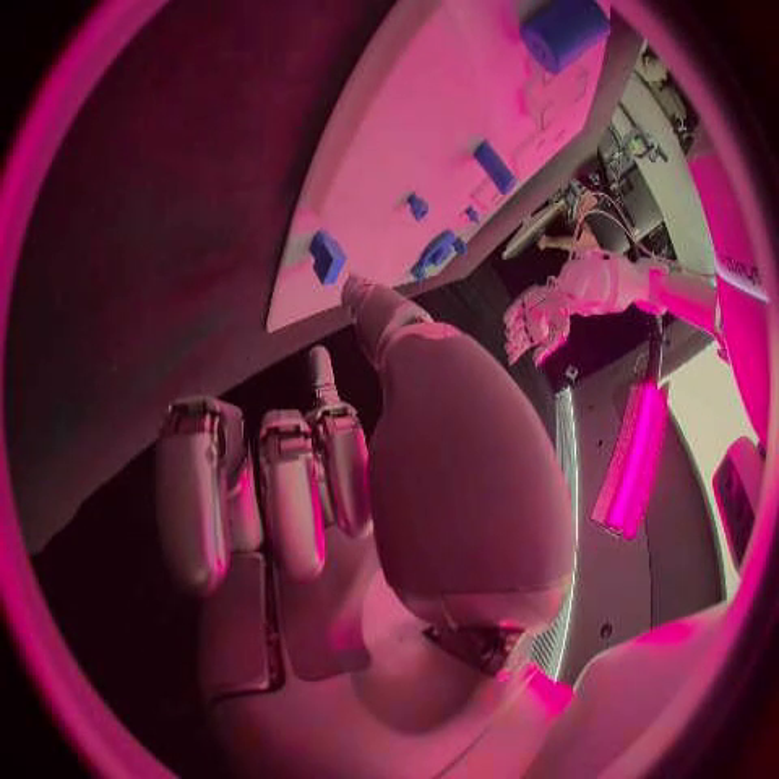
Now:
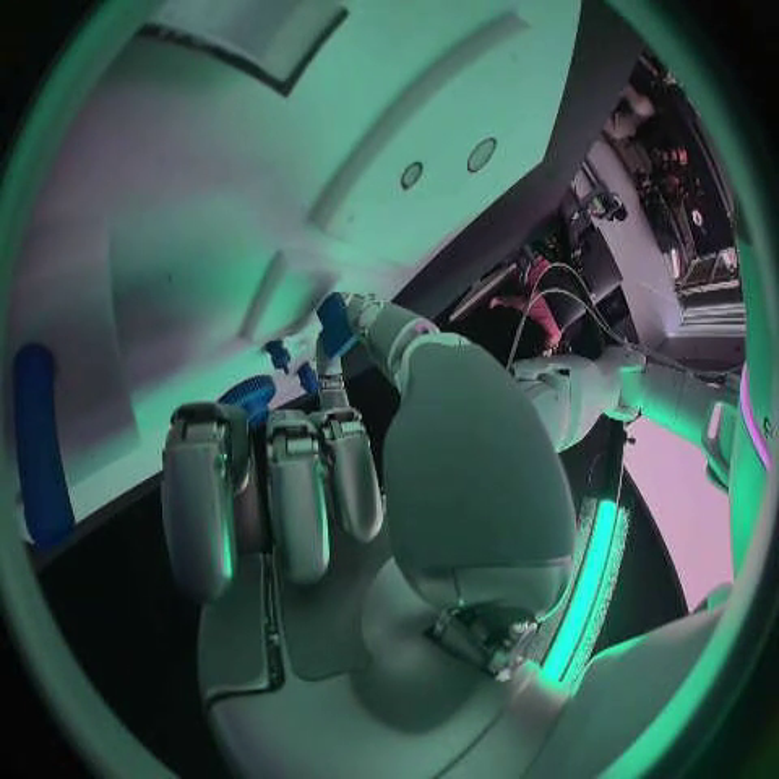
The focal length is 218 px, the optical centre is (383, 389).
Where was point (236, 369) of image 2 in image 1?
[454, 216]
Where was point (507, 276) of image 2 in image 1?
[556, 212]
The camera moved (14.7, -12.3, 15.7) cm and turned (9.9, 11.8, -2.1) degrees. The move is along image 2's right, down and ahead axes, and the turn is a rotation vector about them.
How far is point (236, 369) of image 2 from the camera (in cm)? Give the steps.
Match in image 1: (454, 216)
Lens distortion: too large to triangulate
Depth ~ 13.1 cm
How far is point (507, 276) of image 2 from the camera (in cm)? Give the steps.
Match in image 1: (556, 212)
Lens distortion: too large to triangulate
Depth ~ 123.4 cm
